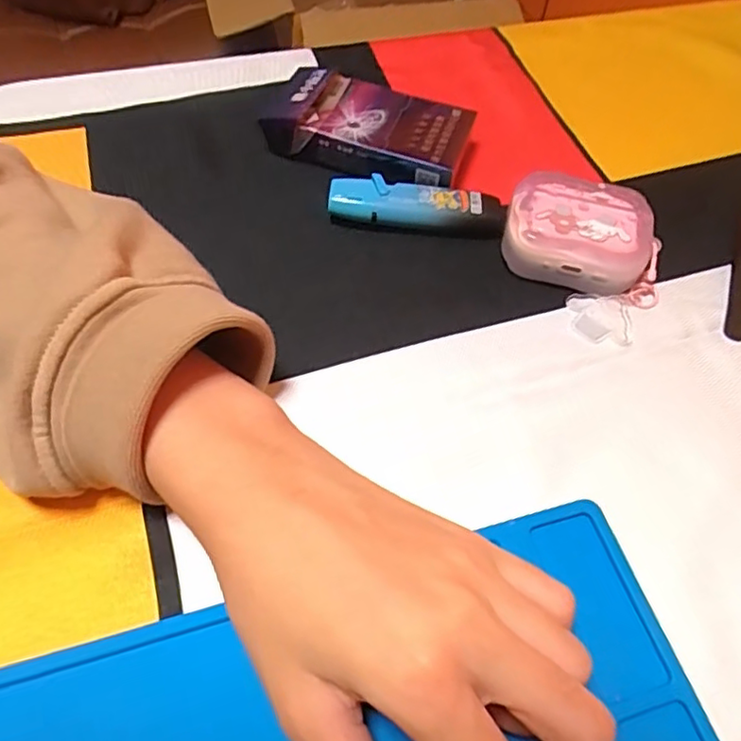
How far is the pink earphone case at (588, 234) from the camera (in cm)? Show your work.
Edge pixels: (505, 220), (655, 250)
Real size ≈ 7.2 cm
Size in the image = √((655 - 505)² + (250 - 220)²) = 153 px
Focal length ≈ 630 px
Depth = focal length · real size / size in the image = 630 · 7.2 / 153 = 29.6 cm
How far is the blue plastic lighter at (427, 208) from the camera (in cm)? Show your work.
Edge pixels: (328, 193), (506, 216)
Real size ≈ 8.8 cm
Size in the image = √((506 - 328)² + (216 - 193)²) = 179 px
Depth = focal length · real size / size in the image = 630 · 8.8 / 179 = 31.0 cm
